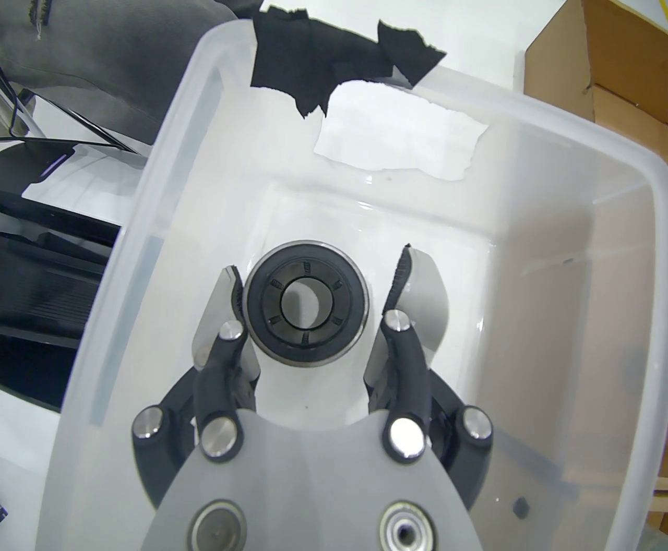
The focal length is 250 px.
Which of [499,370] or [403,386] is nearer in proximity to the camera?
[403,386]

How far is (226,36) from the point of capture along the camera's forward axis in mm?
85

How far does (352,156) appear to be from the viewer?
7.44 inches

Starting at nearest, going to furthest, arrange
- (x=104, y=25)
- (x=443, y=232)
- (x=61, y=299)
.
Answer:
(x=443, y=232) → (x=104, y=25) → (x=61, y=299)

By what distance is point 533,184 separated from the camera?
0.395 ft

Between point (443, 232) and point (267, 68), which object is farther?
point (443, 232)

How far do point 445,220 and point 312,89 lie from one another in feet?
0.418

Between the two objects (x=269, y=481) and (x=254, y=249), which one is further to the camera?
(x=254, y=249)

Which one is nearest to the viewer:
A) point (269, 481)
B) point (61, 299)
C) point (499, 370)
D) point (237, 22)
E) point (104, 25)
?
point (269, 481)

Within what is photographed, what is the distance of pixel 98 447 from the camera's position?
70 mm

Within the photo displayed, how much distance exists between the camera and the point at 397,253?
17.9 cm

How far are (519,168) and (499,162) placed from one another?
10 mm

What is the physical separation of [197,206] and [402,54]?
151mm

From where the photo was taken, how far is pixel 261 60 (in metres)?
0.094

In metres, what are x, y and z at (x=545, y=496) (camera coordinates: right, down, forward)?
(0.099, 0.105, 0.099)

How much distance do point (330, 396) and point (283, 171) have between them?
0.515 feet

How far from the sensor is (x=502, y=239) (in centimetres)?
17.5

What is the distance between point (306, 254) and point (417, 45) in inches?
3.33

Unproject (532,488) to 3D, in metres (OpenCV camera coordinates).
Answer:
(0.098, 0.107, 0.106)

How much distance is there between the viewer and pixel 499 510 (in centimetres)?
11.8

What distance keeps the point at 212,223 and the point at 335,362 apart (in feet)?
0.419

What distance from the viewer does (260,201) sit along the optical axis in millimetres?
178

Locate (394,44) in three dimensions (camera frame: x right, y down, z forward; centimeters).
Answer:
(2.3, -7.6, 8.1)
